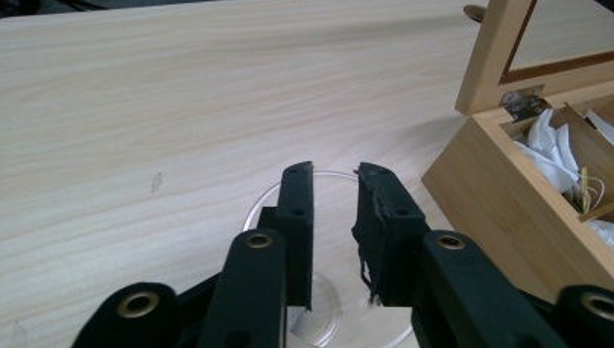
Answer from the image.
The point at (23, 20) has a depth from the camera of 30.4 centimetres.
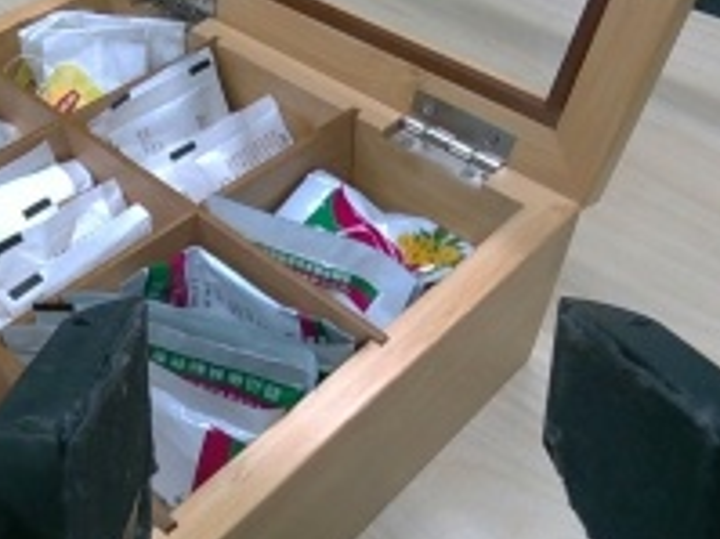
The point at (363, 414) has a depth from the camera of 18.9 centimetres.
